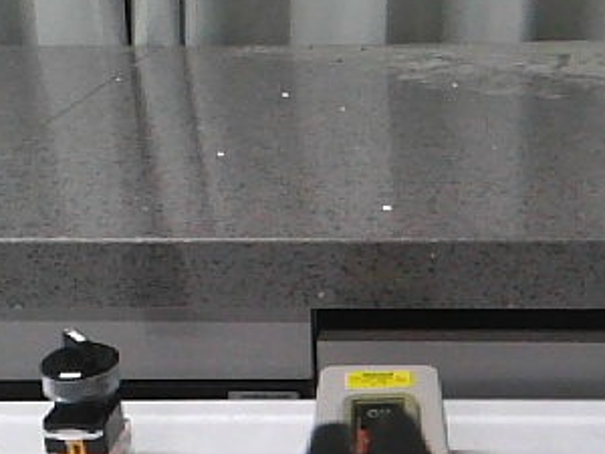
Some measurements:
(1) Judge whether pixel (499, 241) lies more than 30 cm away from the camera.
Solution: Yes
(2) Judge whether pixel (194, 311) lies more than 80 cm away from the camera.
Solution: No
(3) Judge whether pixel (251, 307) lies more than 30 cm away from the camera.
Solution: Yes
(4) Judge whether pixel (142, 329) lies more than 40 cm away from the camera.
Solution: Yes
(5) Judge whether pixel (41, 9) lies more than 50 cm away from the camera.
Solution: Yes
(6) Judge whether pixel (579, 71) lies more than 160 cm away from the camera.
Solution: No
